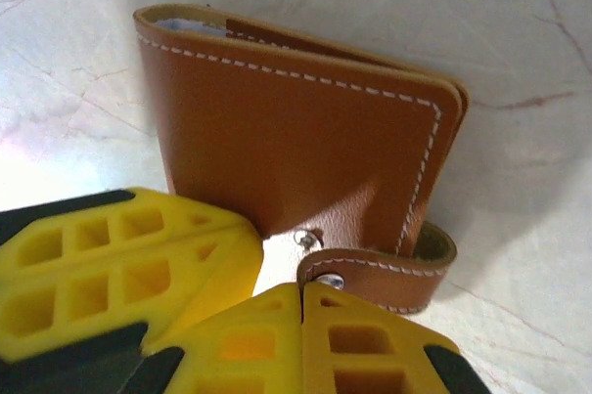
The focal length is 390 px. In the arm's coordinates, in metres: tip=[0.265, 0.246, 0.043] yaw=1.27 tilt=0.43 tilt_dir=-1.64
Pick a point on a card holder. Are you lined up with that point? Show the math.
Card holder: at (293, 130)
Where the gripper would land: (323, 263)
Error right in the picture ~ -0.007 m
Error up in the picture ~ 0.041 m
Picture right, in the arm's axes = (cos(yaw), sin(yaw)) = (cos(1.27), sin(1.27)) = (0.296, 0.955)
Picture up, in the arm's axes = (-sin(yaw), cos(yaw)) = (-0.955, 0.296)
Move = error right * picture right + error up * picture up = -0.007 * (0.296, 0.955) + 0.041 * (-0.955, 0.296) = (-0.041, 0.005) m
New position = tip + move = (0.265, 0.246) + (-0.041, 0.005) = (0.224, 0.251) m
Distance to move = sqrt((-0.041)**2 + 0.005**2) = 0.041 m
Lined up (within 0.02 m)? 0.041 >= 0.02, so no
